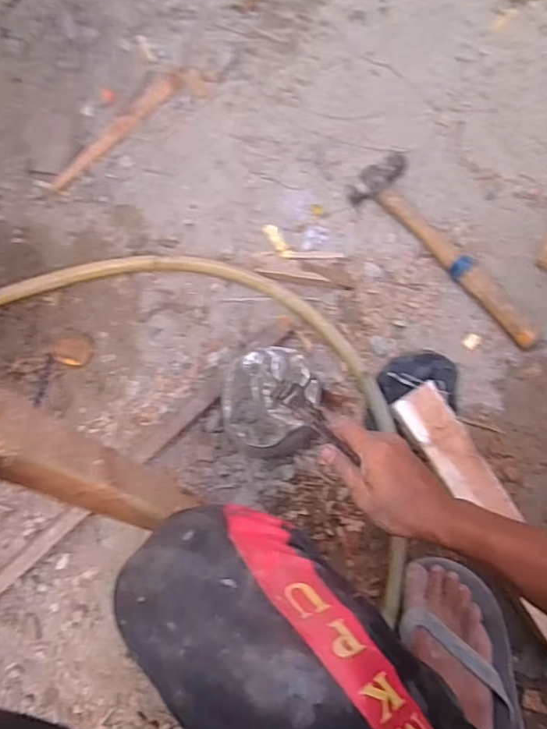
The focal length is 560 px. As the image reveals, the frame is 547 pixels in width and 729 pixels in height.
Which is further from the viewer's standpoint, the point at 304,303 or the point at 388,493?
the point at 304,303

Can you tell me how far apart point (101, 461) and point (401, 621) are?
0.413 metres

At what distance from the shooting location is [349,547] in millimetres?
666

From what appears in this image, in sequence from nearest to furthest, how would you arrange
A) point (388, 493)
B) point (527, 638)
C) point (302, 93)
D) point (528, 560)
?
point (528, 560), point (388, 493), point (527, 638), point (302, 93)

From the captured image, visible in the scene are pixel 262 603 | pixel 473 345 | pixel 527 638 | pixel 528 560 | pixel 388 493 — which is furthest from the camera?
pixel 473 345

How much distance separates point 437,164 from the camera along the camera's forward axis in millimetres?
856

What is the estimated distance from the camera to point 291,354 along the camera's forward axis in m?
0.662

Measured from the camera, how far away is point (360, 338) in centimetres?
76.1

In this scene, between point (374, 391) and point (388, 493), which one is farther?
point (374, 391)

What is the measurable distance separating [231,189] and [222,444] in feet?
1.237

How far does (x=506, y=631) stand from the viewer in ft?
1.988

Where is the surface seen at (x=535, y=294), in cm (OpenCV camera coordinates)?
(36.3, -9.2, 79.3)

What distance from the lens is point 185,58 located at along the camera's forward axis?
910mm

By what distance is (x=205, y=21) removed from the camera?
0.935 meters

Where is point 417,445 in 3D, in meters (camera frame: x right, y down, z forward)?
(0.178, 0.103, 0.684)

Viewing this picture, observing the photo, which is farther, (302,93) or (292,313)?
(302,93)

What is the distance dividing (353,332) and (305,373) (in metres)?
0.144

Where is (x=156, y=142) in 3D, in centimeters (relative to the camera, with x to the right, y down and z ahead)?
(-17.1, -31.9, 86.1)

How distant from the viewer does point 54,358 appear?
2.454 ft

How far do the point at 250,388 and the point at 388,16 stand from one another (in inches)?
26.66

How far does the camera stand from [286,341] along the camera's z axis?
0.750 meters

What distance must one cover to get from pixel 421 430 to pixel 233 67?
0.623 meters

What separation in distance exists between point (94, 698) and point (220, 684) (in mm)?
376
